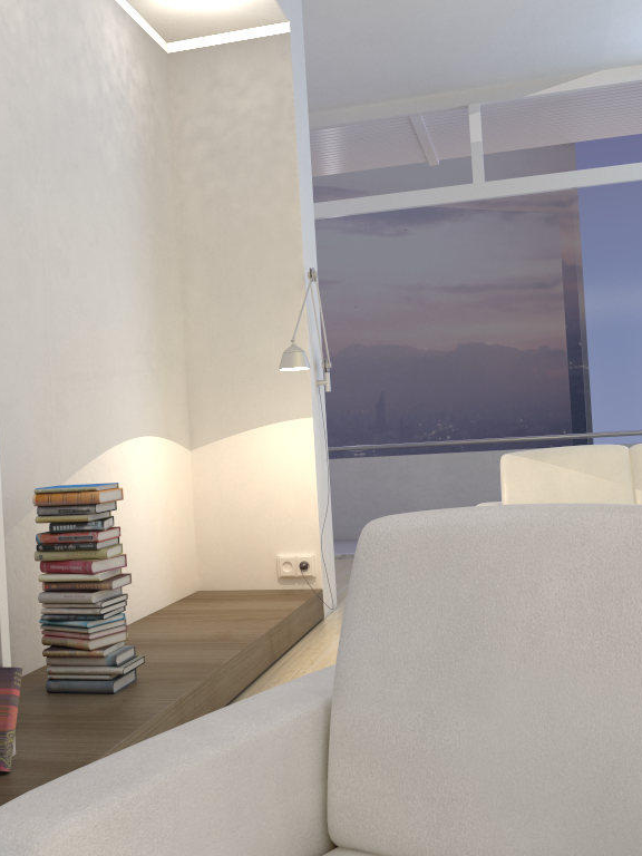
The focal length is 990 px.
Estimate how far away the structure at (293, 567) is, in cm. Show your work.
Endpoints: (277, 566), (314, 565)
Actual size ≈ 20.2 cm
Size in the image = √((314 − 277)² + (566 − 565)²) = 37 px
Depth = focal length × actual size / size in the image = 990 × 20.2 / 37 = 540.5 cm
